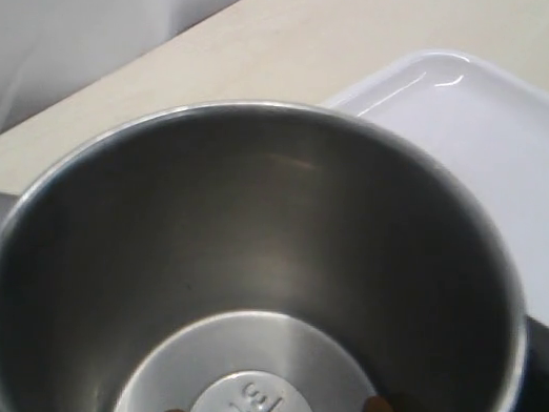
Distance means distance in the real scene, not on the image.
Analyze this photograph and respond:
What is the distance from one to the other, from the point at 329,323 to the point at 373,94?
0.614 ft

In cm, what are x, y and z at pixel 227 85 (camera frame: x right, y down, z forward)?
(-2.6, -6.6, 27.9)

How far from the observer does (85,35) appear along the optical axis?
0.251 m

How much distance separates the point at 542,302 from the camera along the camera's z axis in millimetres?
197

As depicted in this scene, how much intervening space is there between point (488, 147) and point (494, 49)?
9.3 cm

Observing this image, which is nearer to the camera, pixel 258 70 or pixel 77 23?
pixel 77 23

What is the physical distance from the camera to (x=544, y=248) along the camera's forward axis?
21.3 centimetres

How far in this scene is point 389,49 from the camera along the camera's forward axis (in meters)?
0.309

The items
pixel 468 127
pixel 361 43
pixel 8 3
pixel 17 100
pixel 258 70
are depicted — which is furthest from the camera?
pixel 361 43

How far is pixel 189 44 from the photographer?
304 mm

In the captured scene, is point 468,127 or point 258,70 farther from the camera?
point 258,70

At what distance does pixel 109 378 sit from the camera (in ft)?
0.333

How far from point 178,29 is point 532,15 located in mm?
229

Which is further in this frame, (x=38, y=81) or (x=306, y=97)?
(x=306, y=97)

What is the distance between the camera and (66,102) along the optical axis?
0.858 feet

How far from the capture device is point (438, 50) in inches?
11.85

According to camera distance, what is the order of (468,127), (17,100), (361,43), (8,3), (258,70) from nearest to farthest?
1. (8,3)
2. (17,100)
3. (468,127)
4. (258,70)
5. (361,43)

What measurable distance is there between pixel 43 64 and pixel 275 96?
0.115m

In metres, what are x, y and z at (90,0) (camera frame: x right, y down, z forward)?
(-0.088, -0.099, 0.243)

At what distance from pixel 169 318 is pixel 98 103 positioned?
0.184 m

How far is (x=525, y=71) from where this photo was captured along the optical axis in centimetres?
29.6

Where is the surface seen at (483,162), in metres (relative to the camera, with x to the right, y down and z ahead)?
(0.097, -0.020, 0.245)

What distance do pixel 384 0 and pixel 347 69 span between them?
0.091 metres
